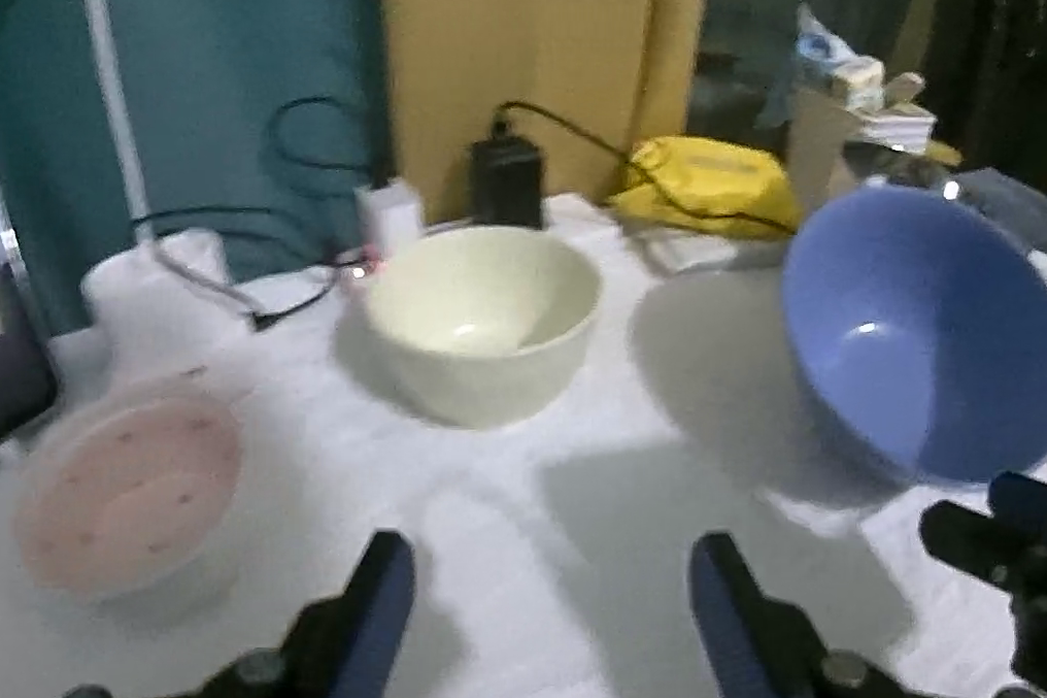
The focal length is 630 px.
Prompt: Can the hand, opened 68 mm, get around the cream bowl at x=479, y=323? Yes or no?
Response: No

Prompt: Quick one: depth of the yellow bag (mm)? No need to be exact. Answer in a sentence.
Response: From the lens, the yellow bag is about 419 mm away.

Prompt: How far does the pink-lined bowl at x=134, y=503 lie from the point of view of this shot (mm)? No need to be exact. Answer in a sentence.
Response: The picture puts the pink-lined bowl at x=134, y=503 at a depth of 261 mm.

